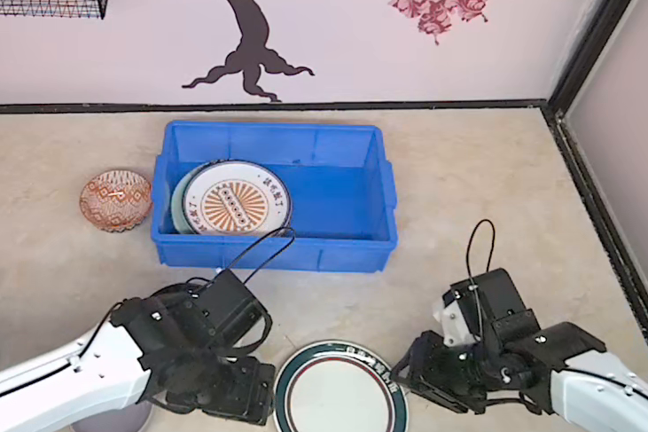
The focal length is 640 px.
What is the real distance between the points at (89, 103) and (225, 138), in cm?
33.2
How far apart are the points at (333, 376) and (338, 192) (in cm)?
31.6
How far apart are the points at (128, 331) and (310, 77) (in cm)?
78.4
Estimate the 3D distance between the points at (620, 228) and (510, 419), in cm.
44.8
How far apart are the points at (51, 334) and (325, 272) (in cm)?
42.3
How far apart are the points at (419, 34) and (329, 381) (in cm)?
64.1
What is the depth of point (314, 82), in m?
1.24
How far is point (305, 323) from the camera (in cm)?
96.0
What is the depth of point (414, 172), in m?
1.13
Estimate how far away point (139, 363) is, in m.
0.54
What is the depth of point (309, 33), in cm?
117.0
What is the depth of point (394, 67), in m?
1.23
